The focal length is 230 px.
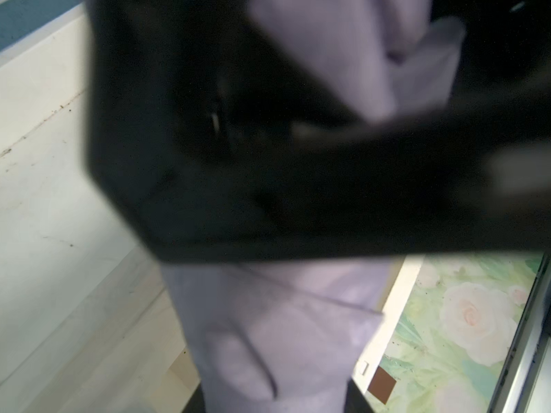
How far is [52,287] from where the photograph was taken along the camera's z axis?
117 millimetres

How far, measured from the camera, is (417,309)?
303 mm

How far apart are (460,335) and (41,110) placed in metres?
0.482

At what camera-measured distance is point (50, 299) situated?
0.374 ft

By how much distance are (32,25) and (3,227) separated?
367 mm

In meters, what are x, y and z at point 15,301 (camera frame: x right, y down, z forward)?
(-0.134, 0.046, 0.116)

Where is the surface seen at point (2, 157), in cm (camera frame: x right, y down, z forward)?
(-19.5, -3.3, 16.8)

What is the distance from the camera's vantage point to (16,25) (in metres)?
0.331

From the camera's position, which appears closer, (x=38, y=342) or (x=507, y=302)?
(x=38, y=342)

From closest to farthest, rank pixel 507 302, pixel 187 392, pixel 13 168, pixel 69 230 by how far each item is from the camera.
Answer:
pixel 187 392
pixel 69 230
pixel 13 168
pixel 507 302

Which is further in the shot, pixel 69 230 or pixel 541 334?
pixel 541 334

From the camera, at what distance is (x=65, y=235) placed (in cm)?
13.2

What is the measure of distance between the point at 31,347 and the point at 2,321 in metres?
0.025

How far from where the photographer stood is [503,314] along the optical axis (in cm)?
29.2

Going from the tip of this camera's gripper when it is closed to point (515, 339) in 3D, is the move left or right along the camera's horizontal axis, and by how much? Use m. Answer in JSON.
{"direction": "right", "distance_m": 0.296}

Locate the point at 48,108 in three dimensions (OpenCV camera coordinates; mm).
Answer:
(-177, -71, 185)

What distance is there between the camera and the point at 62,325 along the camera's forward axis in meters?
0.107

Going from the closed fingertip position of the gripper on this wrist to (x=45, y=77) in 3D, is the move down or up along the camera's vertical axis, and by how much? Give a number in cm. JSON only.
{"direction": "up", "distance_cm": 14.8}

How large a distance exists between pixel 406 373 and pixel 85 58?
44.3cm

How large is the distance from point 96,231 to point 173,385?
9.8 cm

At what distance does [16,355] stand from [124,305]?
52mm

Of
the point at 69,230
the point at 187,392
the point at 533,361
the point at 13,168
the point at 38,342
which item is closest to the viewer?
the point at 187,392

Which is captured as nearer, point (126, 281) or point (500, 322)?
point (126, 281)

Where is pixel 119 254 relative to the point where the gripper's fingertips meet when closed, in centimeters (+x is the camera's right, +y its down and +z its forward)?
(-8.3, -3.2, 3.0)

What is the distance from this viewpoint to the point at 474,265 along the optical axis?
0.321 m

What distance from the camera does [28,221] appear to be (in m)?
0.140

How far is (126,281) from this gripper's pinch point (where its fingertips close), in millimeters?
81
